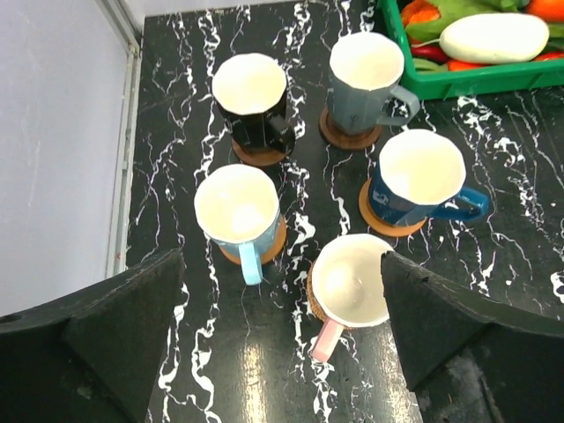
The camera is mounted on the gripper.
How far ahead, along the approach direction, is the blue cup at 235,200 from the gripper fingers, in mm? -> ~162 mm.
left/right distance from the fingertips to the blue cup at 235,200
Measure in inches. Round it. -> Left: 2 in.
